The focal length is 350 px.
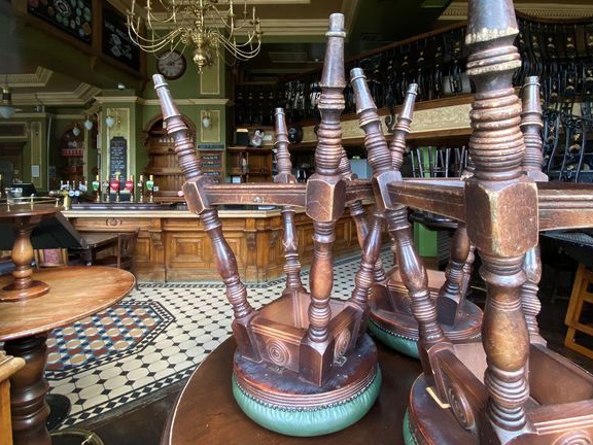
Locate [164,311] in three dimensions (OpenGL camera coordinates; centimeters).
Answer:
(-152, -103, -410)

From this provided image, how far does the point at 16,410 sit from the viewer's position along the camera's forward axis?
1.49 meters

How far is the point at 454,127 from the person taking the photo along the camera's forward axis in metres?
5.72

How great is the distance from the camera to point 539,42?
604cm

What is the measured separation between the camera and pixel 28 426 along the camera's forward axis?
1510 mm

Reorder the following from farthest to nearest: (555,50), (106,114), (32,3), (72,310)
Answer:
(106,114) > (555,50) > (32,3) > (72,310)

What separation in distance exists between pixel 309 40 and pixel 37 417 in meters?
9.09

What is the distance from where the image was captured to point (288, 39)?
8.78m

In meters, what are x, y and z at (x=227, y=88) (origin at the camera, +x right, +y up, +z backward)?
(-1.83, 3.57, -9.33)

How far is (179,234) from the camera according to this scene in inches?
206

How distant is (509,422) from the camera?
42cm

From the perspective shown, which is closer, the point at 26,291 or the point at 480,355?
the point at 480,355

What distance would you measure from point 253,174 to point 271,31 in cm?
368

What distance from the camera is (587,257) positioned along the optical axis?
101 inches

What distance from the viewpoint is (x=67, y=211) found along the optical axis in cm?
499

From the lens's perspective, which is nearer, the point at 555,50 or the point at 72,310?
the point at 72,310

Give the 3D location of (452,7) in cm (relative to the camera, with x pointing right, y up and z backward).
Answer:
(380, 521, -830)

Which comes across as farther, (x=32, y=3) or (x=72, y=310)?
(x=32, y=3)

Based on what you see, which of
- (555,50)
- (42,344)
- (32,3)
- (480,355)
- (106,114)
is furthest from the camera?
(106,114)

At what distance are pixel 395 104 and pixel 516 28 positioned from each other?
732 centimetres

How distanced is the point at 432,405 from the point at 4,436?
102 centimetres

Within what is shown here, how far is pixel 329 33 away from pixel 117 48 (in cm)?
831

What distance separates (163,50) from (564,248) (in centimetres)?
942
